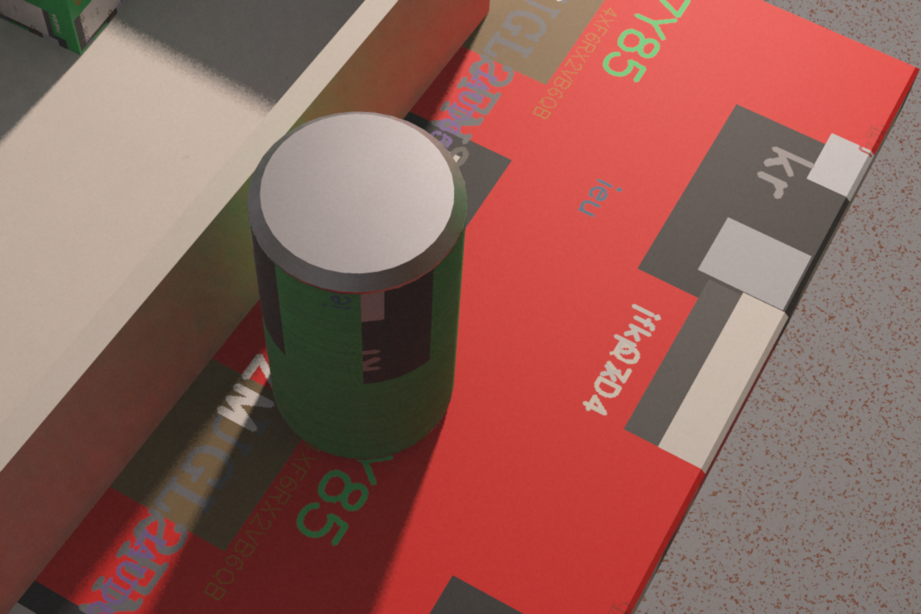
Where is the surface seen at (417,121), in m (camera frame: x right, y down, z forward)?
(-0.017, -0.075, 0.638)

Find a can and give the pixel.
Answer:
(359, 280)

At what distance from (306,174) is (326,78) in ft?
0.29

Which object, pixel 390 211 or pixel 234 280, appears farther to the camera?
pixel 234 280

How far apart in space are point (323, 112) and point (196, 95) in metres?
0.10

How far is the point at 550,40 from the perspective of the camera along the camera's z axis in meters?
0.66

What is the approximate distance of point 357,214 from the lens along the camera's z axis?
46.7 cm

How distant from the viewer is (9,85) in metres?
0.64

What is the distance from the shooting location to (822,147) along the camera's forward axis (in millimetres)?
639

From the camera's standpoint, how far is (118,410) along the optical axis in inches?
20.74

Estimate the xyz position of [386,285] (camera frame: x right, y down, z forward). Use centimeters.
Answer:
(-2.1, -0.6, 45.9)

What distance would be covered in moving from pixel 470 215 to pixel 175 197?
0.11m

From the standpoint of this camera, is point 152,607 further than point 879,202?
No

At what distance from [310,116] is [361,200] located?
9.2 cm

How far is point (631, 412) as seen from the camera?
0.57 meters

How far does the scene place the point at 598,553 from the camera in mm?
546

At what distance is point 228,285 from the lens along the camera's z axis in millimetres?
560

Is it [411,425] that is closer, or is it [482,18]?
[411,425]
